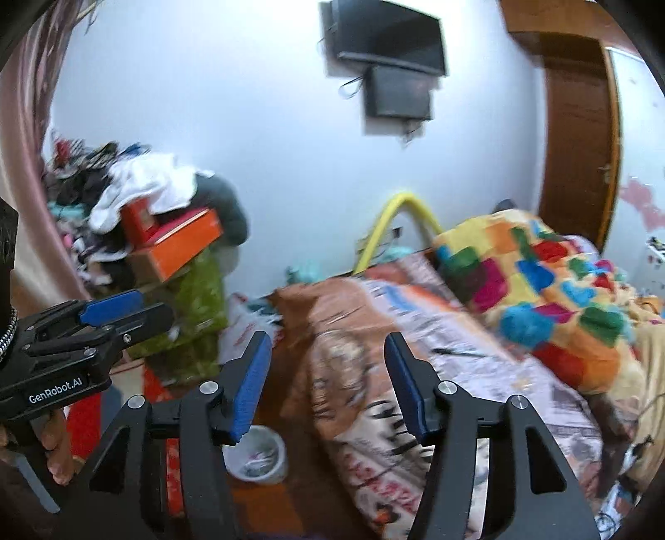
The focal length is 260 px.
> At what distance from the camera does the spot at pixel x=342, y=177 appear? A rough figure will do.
approximately 124 centimetres
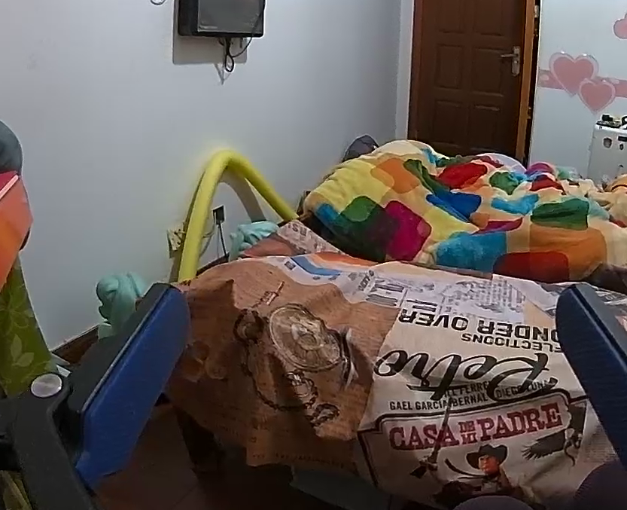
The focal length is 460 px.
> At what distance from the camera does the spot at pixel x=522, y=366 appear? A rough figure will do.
approximately 65 centimetres
